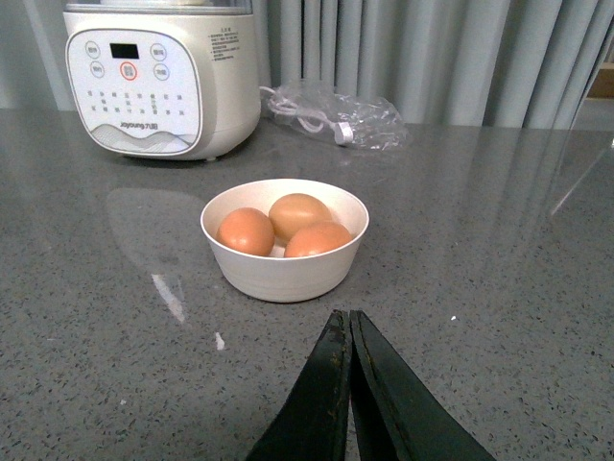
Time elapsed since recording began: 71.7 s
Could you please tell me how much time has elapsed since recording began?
71.7 s
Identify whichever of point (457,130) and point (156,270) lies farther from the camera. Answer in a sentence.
The more distant is point (457,130).
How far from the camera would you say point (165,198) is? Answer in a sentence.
I'd estimate 403 millimetres.
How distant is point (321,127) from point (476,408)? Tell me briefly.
About 469 millimetres, straight-line.
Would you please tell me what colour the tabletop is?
Dark grey
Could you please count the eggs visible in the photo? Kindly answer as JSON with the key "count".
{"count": 3}
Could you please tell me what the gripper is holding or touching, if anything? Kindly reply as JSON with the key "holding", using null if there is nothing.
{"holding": null}
